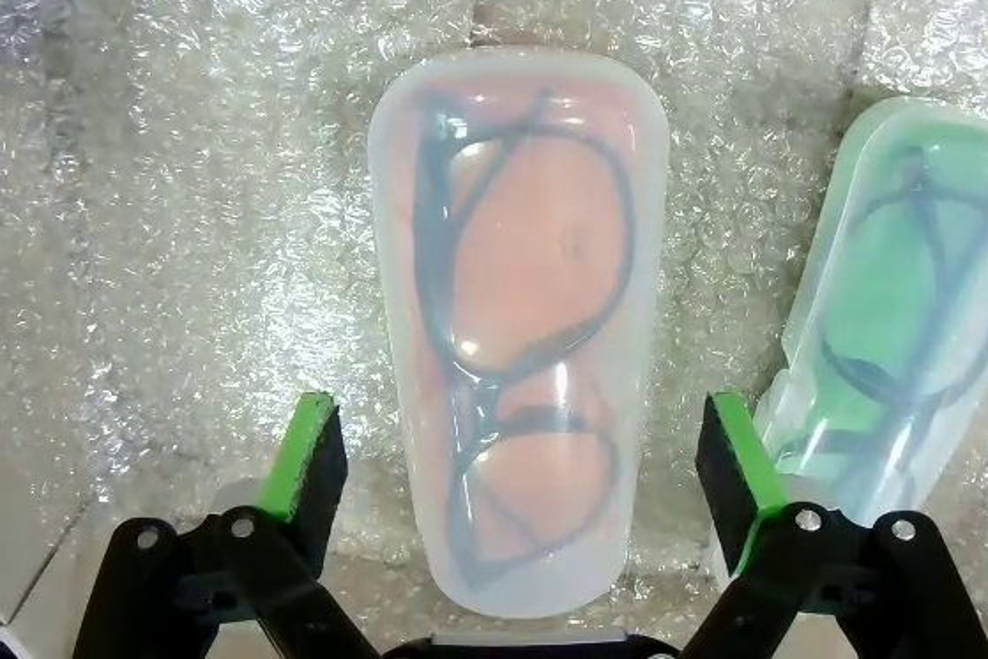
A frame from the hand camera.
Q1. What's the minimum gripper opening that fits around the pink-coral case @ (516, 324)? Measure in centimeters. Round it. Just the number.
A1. 7

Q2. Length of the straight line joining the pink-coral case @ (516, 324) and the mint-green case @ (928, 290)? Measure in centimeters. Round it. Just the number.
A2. 10

